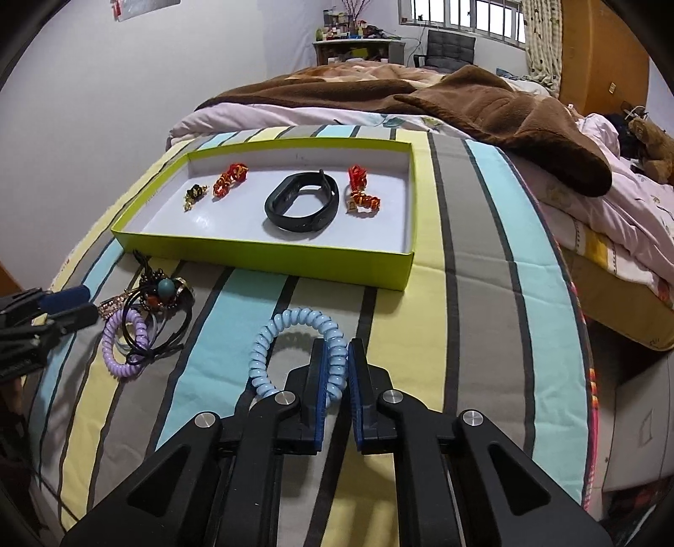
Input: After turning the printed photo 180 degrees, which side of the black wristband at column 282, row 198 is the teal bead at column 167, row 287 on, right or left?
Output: Right.
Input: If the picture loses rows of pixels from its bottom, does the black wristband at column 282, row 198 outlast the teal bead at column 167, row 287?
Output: Yes.
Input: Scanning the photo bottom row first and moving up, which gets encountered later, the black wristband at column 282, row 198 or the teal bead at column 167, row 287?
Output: The black wristband.
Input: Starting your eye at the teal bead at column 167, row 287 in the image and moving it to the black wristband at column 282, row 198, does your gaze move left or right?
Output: Right.
